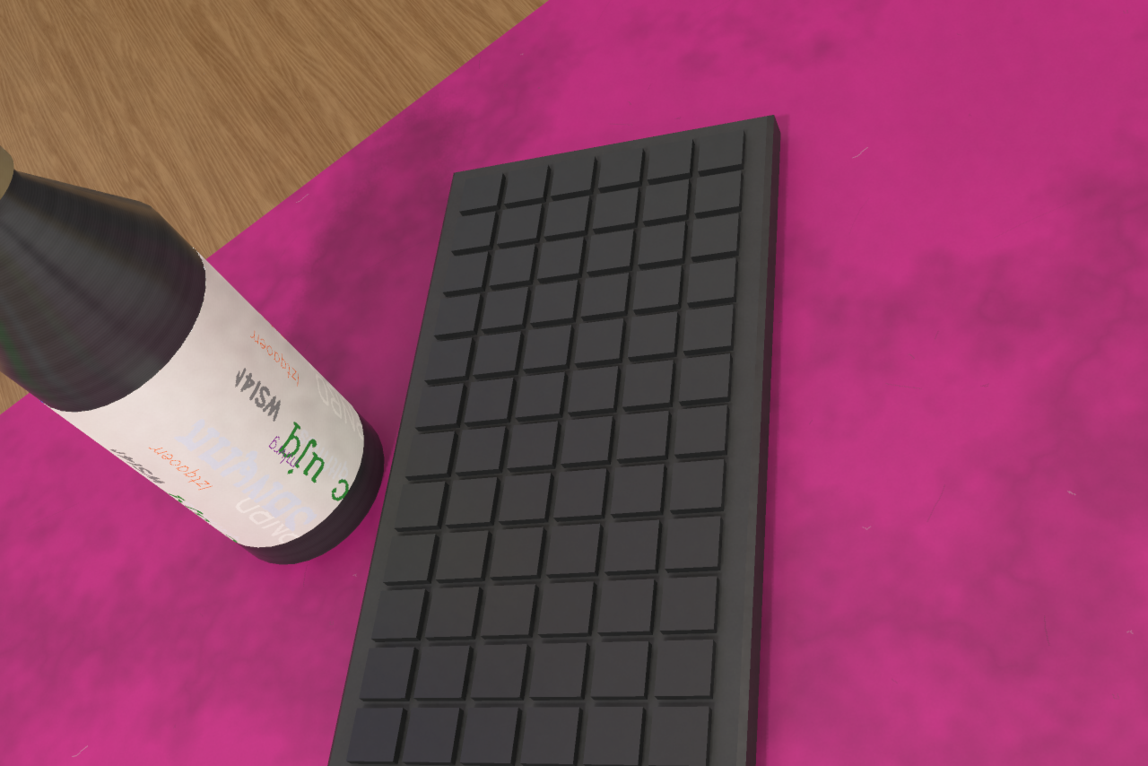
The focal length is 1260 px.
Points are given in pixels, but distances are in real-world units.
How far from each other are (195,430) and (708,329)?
16.3cm

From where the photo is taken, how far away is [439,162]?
526 millimetres

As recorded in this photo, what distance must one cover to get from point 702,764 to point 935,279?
0.17 m

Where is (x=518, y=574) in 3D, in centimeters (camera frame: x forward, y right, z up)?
(38.5, -1.7, -5.9)

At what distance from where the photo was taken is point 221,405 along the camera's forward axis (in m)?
0.38

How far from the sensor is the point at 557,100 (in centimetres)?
51.9

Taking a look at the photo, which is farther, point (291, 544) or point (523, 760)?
point (291, 544)

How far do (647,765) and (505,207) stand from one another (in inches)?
8.75

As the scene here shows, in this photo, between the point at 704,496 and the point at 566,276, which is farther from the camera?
the point at 566,276

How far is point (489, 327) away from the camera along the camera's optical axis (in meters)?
0.44

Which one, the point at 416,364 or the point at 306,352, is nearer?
the point at 416,364

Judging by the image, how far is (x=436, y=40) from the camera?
6.907 feet

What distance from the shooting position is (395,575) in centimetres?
40.3

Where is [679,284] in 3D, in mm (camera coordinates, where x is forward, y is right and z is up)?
(422, 35, 33)

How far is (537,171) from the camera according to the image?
47.6cm

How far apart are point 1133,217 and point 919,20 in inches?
4.81

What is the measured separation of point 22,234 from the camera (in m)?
0.33
